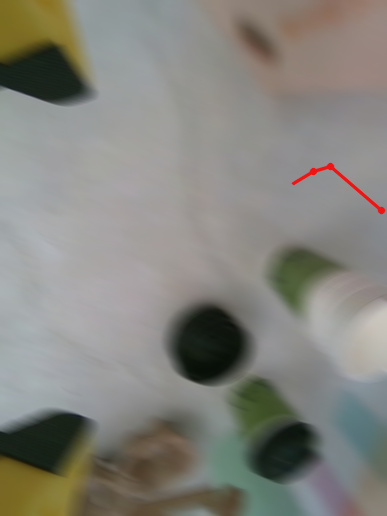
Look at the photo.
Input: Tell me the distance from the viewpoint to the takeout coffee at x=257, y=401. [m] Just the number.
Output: 0.418
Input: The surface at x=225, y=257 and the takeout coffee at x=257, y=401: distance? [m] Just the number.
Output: 0.201
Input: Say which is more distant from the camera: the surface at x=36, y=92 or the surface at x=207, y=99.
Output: surface at x=207, y=99
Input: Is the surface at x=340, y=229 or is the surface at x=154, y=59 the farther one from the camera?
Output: surface at x=340, y=229
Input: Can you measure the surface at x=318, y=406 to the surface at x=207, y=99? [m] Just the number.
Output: 0.539
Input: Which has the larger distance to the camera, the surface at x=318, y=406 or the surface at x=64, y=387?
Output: surface at x=318, y=406
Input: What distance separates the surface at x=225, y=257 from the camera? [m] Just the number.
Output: 0.379
